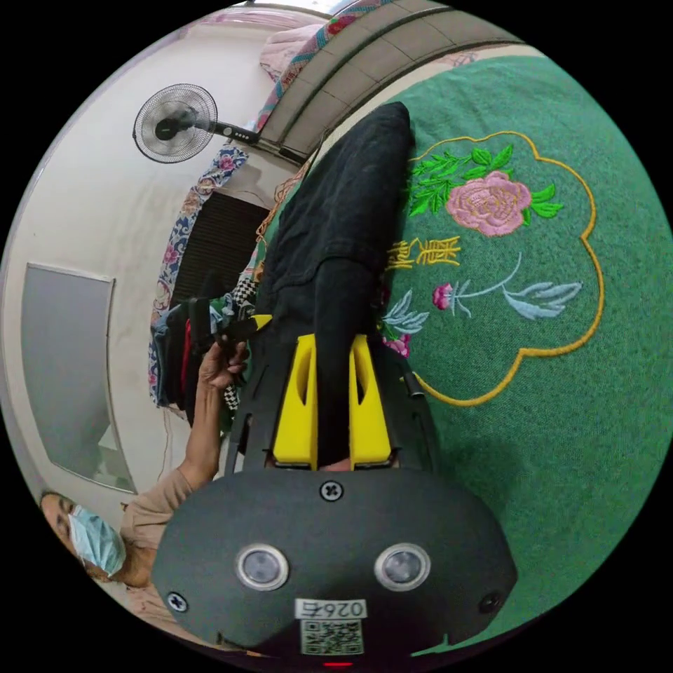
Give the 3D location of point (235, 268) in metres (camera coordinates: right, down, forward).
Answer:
(-0.637, -0.453, 1.085)

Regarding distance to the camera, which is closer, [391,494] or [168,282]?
[391,494]

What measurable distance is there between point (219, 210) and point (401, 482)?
1393 millimetres

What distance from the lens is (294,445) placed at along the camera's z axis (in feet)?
0.203

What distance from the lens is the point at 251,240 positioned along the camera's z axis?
1.079 meters

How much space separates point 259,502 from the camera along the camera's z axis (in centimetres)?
4.0

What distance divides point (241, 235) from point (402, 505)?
136.5 cm

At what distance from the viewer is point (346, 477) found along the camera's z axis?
0.048m

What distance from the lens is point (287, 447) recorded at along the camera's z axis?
0.201 feet

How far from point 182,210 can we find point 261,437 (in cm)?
137.1

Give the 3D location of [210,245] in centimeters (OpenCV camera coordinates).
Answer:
(-75.6, -56.8, 94.4)

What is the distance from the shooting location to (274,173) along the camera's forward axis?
1105 millimetres

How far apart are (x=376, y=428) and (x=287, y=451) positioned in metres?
0.033

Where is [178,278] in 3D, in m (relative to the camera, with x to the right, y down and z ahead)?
(-0.930, -0.362, 0.890)

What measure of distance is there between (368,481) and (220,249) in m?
1.323

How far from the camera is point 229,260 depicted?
3.433ft

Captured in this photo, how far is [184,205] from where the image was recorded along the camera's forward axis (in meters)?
0.767

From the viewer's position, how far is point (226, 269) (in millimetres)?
1054

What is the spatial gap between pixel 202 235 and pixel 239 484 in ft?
4.333
